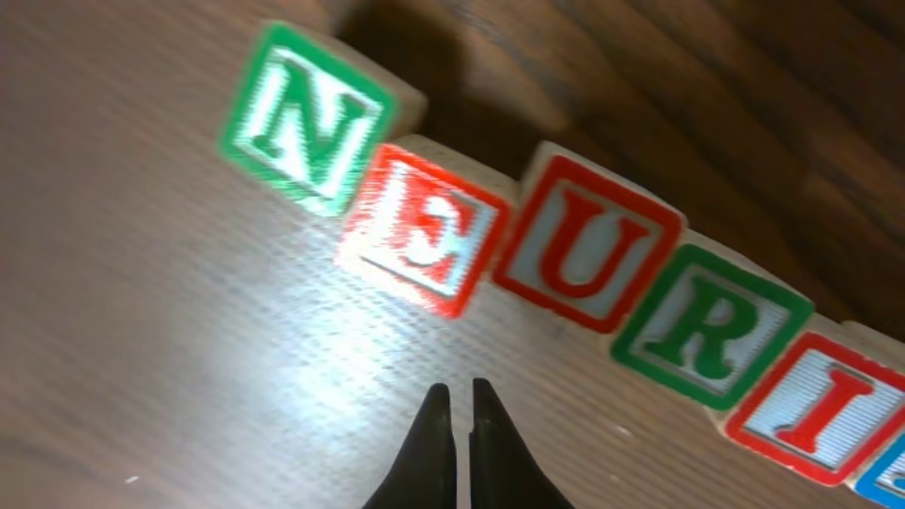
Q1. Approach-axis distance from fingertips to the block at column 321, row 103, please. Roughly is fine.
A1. 2 cm

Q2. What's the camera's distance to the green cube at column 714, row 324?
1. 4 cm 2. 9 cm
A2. 2. 9 cm

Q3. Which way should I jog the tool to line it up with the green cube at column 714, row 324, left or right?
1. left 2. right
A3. 2. right

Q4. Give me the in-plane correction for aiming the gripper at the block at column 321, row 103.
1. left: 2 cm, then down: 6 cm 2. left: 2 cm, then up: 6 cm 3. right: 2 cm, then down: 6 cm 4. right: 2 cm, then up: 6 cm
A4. 2. left: 2 cm, then up: 6 cm

